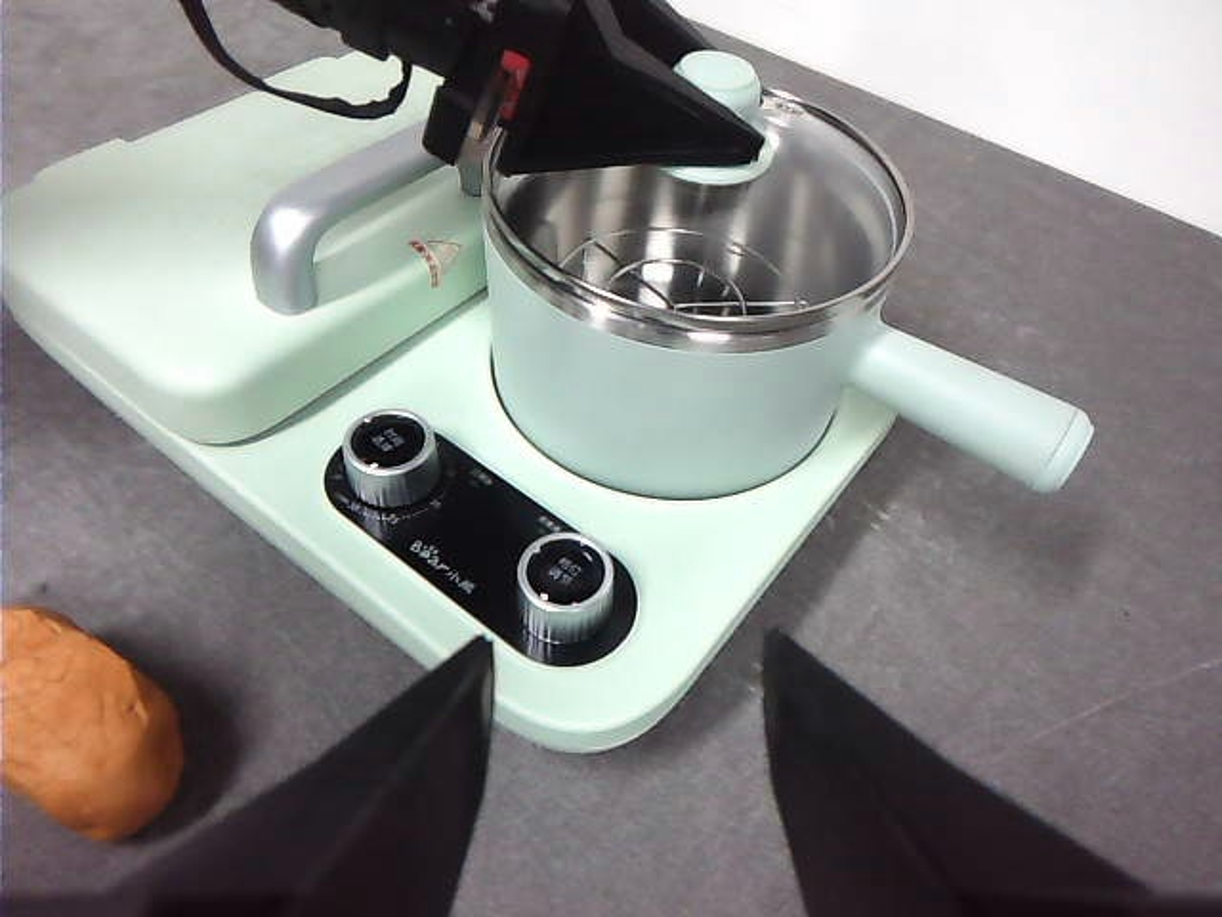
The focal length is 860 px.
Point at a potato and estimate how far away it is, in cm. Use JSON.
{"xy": [90, 749], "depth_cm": 26.8}
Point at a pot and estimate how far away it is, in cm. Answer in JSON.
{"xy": [646, 344], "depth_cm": 27.6}
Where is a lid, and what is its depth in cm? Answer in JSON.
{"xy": [736, 258], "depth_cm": 37.0}
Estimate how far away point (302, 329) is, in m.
0.33
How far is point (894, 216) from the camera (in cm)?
32.0
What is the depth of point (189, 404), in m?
0.32
